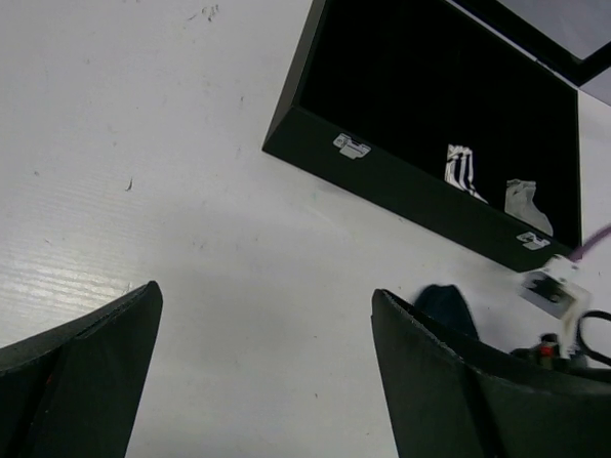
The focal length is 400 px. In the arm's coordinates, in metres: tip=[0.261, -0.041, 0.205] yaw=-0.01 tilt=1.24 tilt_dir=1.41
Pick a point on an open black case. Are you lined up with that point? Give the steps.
Open black case: pixel (365, 169)
Spot straight below the gripper: (179, 341)
Gap right in the picture ≈ 0.148 m
Gap up in the picture ≈ 0.161 m
Picture right, in the arm's axes = (cos(yaw), sin(yaw)) = (cos(-0.01), sin(-0.01)) = (1.000, -0.010)
Picture up, in the arm's axes = (-sin(yaw), cos(yaw)) = (0.010, 1.000)
Move = gap right × picture right + gap up × picture up = 0.148 × (1.000, -0.010) + 0.161 × (0.010, 1.000) = (0.150, 0.160) m
Target = tip + move = (0.261, -0.041) + (0.150, 0.160) = (0.411, 0.119) m
Distance to move = √(0.150² + 0.160²) = 0.219 m
Lined up (within 0.02 m)? 0.219 ≥ 0.02, so no
